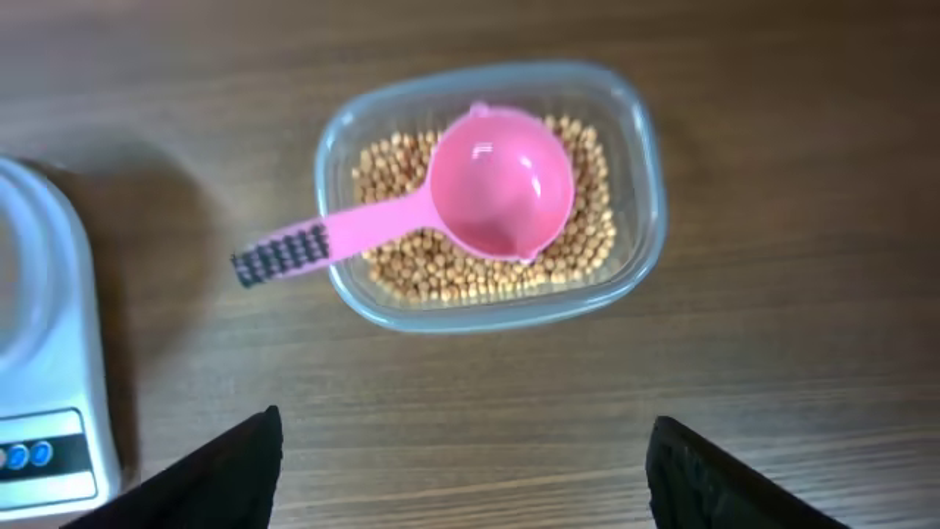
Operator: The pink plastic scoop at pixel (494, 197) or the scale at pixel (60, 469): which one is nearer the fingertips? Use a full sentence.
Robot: Of the pink plastic scoop at pixel (494, 197) and the scale at pixel (60, 469), the fingers are closer to the pink plastic scoop.
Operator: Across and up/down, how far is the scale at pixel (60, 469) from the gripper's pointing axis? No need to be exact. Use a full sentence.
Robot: To line the gripper up with the scale at pixel (60, 469) in its own frame, it should move 23cm to the left and 15cm down.
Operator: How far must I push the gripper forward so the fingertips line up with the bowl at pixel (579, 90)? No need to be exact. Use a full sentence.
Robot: Measured along the approach axis, the fingertips are short of the bowl at pixel (579, 90) by 17cm.
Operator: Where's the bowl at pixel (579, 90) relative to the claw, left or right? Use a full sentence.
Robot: Aligning the TCP with the bowl at pixel (579, 90) requires a shift to the right.
